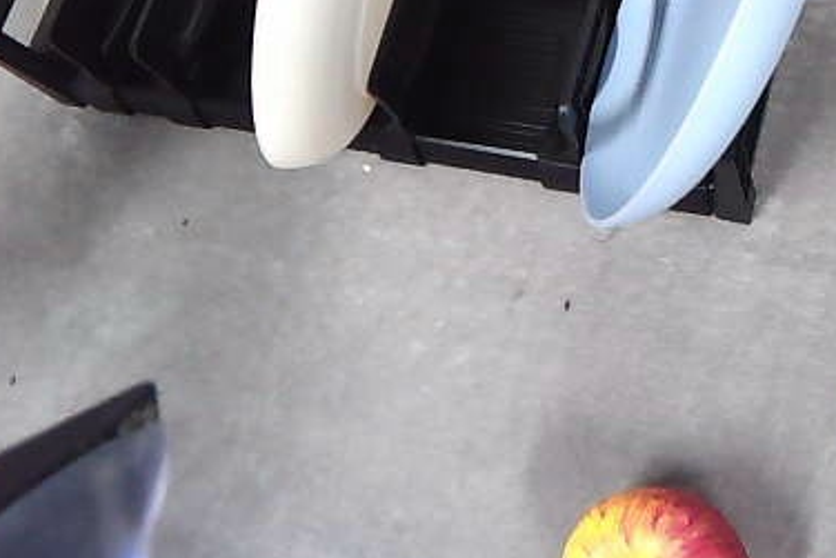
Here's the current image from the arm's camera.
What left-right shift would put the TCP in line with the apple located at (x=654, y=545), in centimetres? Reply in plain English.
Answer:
Approximately 1.2 centimeters right.
